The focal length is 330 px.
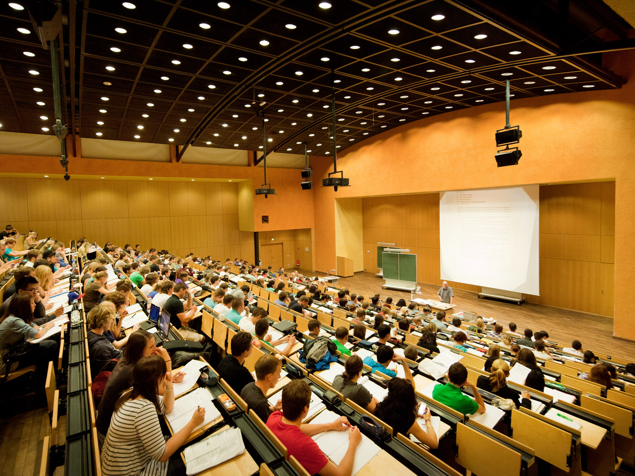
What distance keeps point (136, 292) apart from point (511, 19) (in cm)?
760

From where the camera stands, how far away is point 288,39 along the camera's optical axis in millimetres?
5593

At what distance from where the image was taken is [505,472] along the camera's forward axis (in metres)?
2.66

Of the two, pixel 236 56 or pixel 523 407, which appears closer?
pixel 523 407

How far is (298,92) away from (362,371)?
6.93 m

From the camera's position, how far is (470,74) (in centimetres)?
781

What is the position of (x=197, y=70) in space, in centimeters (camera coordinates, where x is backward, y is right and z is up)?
(-656, -246, 342)

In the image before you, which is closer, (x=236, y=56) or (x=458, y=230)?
(x=236, y=56)

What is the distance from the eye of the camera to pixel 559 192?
10.8 metres

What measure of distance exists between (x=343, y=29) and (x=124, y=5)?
126 inches

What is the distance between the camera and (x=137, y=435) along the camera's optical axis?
1797 mm

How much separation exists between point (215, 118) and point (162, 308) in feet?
23.8

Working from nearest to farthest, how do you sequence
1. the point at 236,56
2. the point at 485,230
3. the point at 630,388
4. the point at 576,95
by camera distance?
the point at 630,388 < the point at 236,56 < the point at 576,95 < the point at 485,230

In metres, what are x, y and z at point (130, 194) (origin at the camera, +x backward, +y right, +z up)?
(-14.50, -8.55, 1.96)

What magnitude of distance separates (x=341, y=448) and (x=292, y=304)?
443 centimetres

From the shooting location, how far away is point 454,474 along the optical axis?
228 centimetres

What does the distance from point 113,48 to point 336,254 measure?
1282 centimetres

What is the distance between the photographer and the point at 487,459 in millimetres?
2742

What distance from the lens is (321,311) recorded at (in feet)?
24.0

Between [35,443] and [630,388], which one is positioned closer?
[35,443]

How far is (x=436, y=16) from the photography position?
5089 millimetres

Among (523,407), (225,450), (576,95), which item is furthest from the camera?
(576,95)

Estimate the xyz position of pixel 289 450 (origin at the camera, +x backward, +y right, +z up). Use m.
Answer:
(-2.12, -0.19, -1.39)
